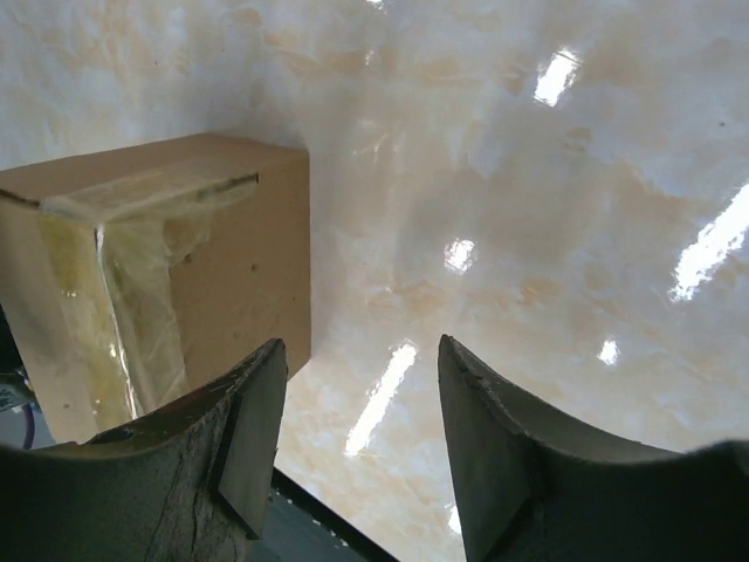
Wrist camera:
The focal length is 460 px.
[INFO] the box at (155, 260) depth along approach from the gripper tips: 1.1 centimetres.
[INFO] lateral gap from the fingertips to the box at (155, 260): Left by 6.0 centimetres.
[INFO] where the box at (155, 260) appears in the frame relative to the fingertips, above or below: Above.
